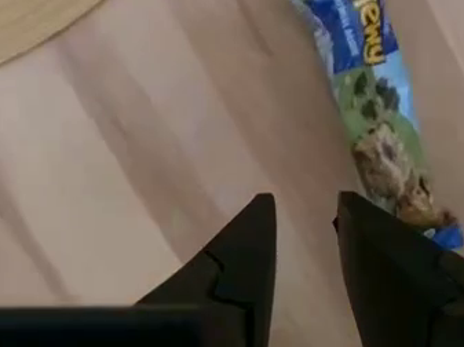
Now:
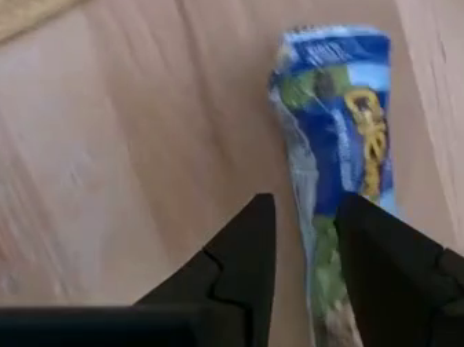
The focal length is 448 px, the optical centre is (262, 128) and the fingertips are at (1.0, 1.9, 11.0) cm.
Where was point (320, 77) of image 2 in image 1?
out of view
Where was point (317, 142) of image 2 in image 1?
[327, 20]
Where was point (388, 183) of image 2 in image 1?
[392, 44]
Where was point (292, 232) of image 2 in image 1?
[325, 92]
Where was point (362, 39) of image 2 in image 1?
out of view
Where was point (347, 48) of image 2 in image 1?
out of view
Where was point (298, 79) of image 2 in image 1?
out of view
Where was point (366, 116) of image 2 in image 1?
out of view
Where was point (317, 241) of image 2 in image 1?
[340, 91]
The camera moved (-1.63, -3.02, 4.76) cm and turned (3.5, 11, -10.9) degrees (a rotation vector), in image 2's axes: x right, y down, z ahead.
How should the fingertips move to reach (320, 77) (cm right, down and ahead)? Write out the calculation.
Match in image 1: out of view, so can't triangulate
Depth by eye ≈ 11.8 cm
Right of the camera = (x − centre x) × depth / focal length = (320 − 262) × 11.8 / 448 = 1.5 cm
Down from the camera = (y − centre y) × depth / focal length = (77 − 128) × 11.8 / 448 = -1.3 cm
Offset = (right, down, depth) − fingertips = (1.5, -1.3, 11.8) − (1.0, 1.9, 11.0) = (0.5, -3.2, 0.8) cm
If I closed now, would that point be between the fingertips? no
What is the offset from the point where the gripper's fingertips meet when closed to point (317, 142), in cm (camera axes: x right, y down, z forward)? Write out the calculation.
Match in image 1: (327, 20)
Lens distortion: small
Corrected for the turn = (327, 20) rotated by (-3.5, -11, 10.9) degrees = (257, 55)
Shift in y = 55 − 142 = -87 px
Pixels from centre = 55 − 128 = -73 px
Depth = (focal length × move down − pixels from centre × move ahead) / shift = (448 × (-3.02) − (-73) × 4.76) / (-87) = (-1352.96 − (-347.48)) / (-87) = -1005.48 / (-87) = 11.6 cm
Right of the camera = (x − centre x) × depth / focal length = (317 − 262) × 11.6 / 448 = 1.4 cm
Down from the camera = (y − centre y) × depth / focal length = (142 − 128) × 11.6 / 448 = 0.4 cm
Offset = (right, down, depth) − fingertips = (1.4, 0.4, 11.6) − (1.0, 1.9, 11.0) = (0.4, -1.5, 0.6) cm
If I closed now, would that point be between the fingertips? maybe
